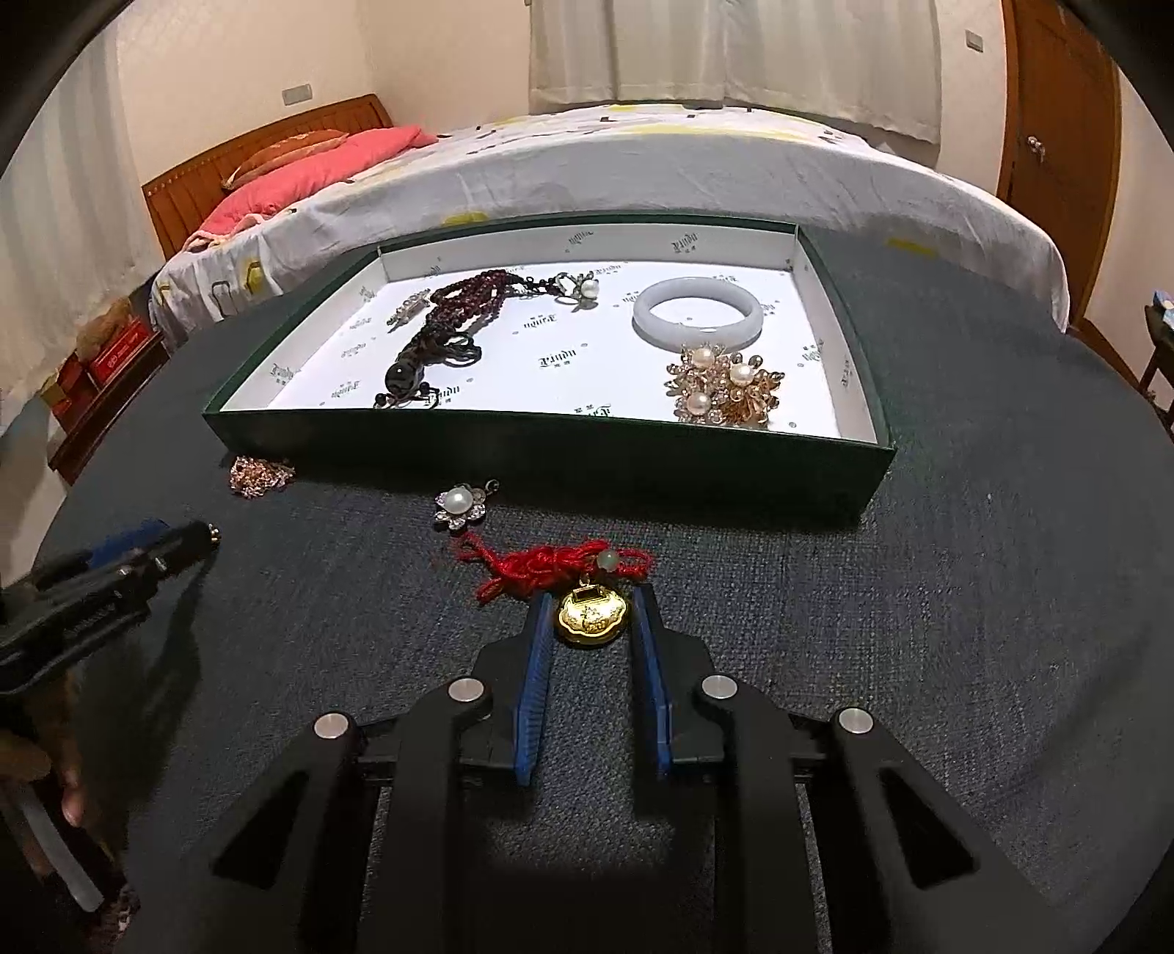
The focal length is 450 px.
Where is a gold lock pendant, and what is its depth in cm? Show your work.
Position in the image: (591, 621)
Edge pixels: (588, 646), (595, 584)
Apparent size = √((595 - 588)² + (646 - 584)²) = 62 px
Real size ≈ 1.8 cm
Depth = focal length × real size / apparent size = 450 × 1.8 / 62 = 13.1 cm
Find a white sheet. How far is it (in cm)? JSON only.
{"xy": [661, 162], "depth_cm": 41.2}
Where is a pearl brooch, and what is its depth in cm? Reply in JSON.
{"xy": [723, 386], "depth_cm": 16.3}
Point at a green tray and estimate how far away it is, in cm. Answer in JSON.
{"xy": [514, 448], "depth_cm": 14.7}
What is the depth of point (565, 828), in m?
0.090
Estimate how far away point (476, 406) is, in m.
0.195
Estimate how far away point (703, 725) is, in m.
0.070
